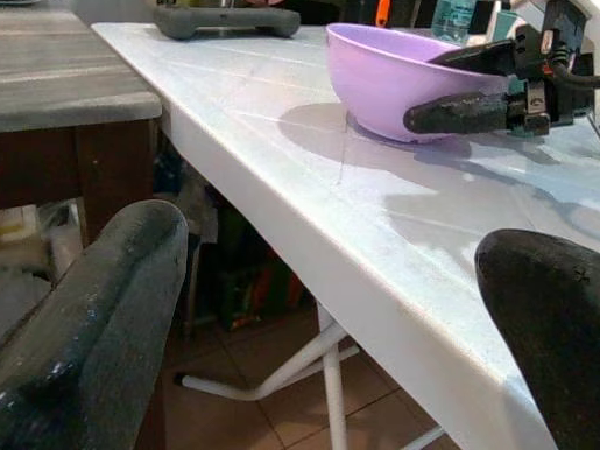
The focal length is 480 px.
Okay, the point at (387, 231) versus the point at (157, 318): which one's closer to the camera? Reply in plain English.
Of the two, the point at (387, 231) and the point at (157, 318), the one nearest the camera is the point at (157, 318).

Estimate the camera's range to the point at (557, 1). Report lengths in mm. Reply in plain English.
Relative to the camera, the point at (557, 1) sits at a depth of 220 mm.

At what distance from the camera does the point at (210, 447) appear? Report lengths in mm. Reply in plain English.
The point at (210, 447) sits 909 mm from the camera.

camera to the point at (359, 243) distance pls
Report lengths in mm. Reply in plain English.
The point at (359, 243) sits 237 mm from the camera.

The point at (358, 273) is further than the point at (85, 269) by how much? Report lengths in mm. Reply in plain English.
With the point at (85, 269) set to zero depth, the point at (358, 273) sits at 160 mm.

